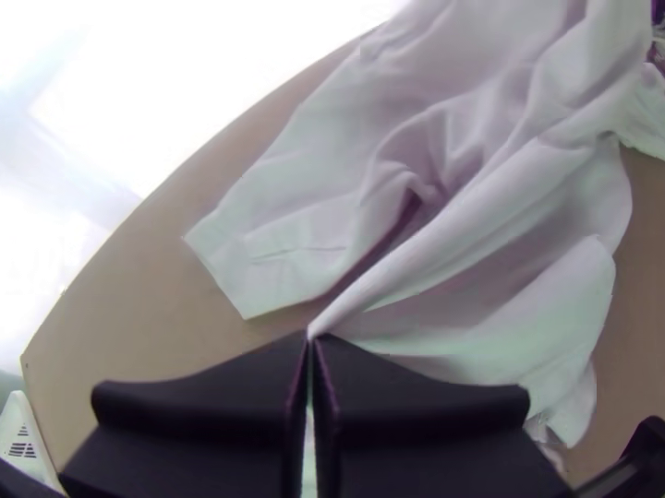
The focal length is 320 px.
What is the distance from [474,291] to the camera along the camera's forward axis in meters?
0.174

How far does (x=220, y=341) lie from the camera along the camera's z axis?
0.226 m

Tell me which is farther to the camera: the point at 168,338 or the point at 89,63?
the point at 89,63

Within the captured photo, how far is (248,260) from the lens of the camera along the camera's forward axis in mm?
235

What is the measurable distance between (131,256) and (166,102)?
301 mm

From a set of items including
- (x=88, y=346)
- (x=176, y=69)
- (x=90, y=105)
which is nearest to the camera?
(x=88, y=346)

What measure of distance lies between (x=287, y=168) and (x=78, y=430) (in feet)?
1.173

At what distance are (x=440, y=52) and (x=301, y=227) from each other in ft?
0.556

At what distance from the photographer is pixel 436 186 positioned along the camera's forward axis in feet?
0.613

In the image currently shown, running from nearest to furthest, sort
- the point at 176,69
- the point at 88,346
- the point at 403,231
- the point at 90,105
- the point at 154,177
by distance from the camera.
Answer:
the point at 403,231 < the point at 88,346 < the point at 90,105 < the point at 176,69 < the point at 154,177

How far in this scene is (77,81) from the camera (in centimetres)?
29.4

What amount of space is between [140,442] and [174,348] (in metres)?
0.228

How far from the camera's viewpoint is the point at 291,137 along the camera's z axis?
0.873 ft

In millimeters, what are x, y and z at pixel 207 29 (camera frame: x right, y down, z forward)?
(-187, -345, 382)

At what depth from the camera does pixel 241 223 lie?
9.82 inches

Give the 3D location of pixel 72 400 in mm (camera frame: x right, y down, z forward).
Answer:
(-285, 170, 234)

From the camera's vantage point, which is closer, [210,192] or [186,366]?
[186,366]

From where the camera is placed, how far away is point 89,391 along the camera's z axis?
23.4 centimetres

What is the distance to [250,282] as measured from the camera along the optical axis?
0.232 metres

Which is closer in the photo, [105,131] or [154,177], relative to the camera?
[105,131]

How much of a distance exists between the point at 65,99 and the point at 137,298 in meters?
0.332

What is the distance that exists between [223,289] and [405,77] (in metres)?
0.217

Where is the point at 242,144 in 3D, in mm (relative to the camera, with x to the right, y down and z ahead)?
(-87, -103, 291)
